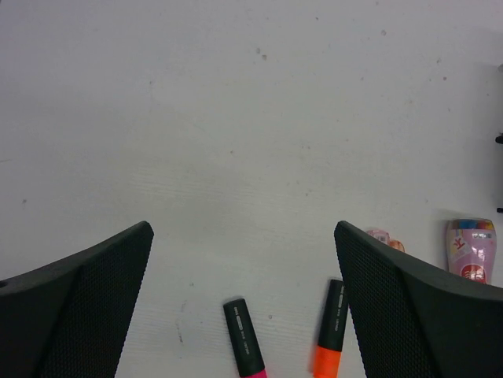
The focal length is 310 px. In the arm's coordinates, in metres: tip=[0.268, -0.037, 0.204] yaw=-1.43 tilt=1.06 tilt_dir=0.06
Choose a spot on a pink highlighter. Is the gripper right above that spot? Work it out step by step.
Pink highlighter: at (247, 353)
Spot straight below the gripper: (218, 251)
Error right in the image ≈ 0.032 m
Error up in the image ≈ -0.102 m
Image right, in the arm's axes = (cos(yaw), sin(yaw)) = (cos(-1.43), sin(-1.43)) = (0.140, -0.990)
Image up, in the arm's axes = (-sin(yaw), cos(yaw)) = (0.990, 0.140)
Move = error right · image right + error up · image up = 0.032 · (0.140, -0.990) + (-0.102) · (0.990, 0.140) = (-0.096, -0.046) m
New position = tip + move = (0.268, -0.037) + (-0.096, -0.046) = (0.172, -0.083) m
Distance to move = √((-0.096)² + (-0.046)²) = 0.106 m
Lined up (within 0.02 m)? 0.106 ≥ 0.02, so no
